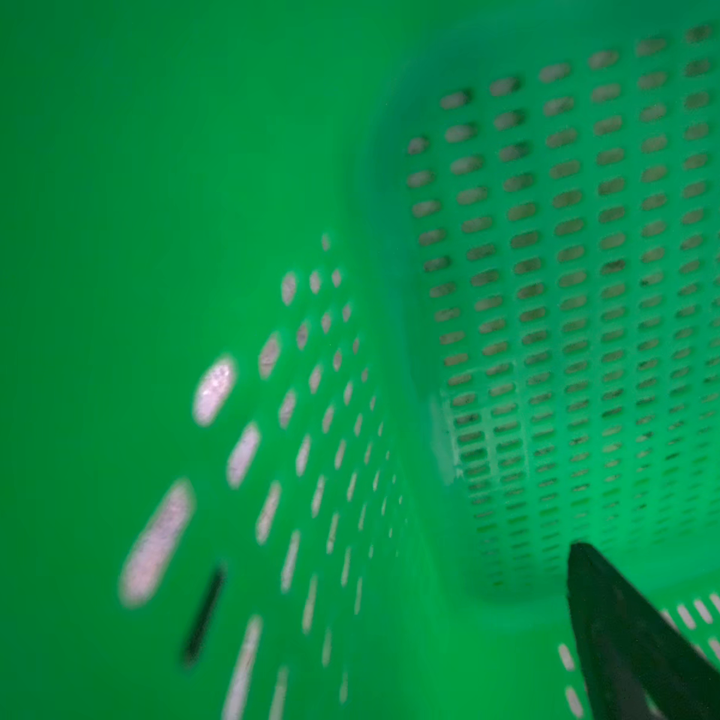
Question: How would you describe where the bright green perforated basket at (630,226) is, relative to the fingers, on all three gripper axes?
A) right 62 millimeters, down 65 millimeters, forward 53 millimeters B) left 62 millimeters, up 65 millimeters, forward 53 millimeters C) left 62 millimeters, down 65 millimeters, forward 53 millimeters D) right 62 millimeters, up 65 millimeters, forward 53 millimeters
Answer: D) right 62 millimeters, up 65 millimeters, forward 53 millimeters

